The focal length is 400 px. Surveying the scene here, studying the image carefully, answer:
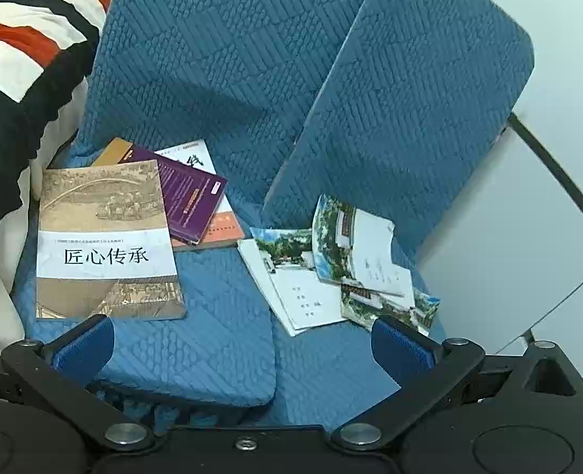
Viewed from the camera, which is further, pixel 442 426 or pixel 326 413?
pixel 326 413

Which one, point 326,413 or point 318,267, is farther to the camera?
point 318,267

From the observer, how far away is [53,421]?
2.28 inches

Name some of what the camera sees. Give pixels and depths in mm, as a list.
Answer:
- orange-edged book (224,229): 682 mm
- purple book (188,199): 673 mm
- white wall panel (580,231): 525 mm
- large brown book (106,239): 552 mm

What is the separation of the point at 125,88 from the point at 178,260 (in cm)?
31.5

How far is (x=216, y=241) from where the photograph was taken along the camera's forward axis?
0.661 metres

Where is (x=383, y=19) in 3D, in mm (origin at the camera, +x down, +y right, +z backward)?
(-328, 147, -541)

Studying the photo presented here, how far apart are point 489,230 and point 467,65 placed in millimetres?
307

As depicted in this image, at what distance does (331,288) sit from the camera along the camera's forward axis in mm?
743

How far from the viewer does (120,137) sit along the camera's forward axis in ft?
2.273

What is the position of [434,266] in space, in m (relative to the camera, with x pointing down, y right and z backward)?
(0.062, 0.306, -0.824)

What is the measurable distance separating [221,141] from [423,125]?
1.169ft

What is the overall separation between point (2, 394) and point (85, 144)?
27.89 inches

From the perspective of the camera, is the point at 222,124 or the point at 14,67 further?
the point at 222,124

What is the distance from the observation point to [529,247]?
617 millimetres

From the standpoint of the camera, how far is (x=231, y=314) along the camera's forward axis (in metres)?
0.601

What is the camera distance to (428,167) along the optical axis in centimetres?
70.3

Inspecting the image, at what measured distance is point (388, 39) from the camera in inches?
22.15
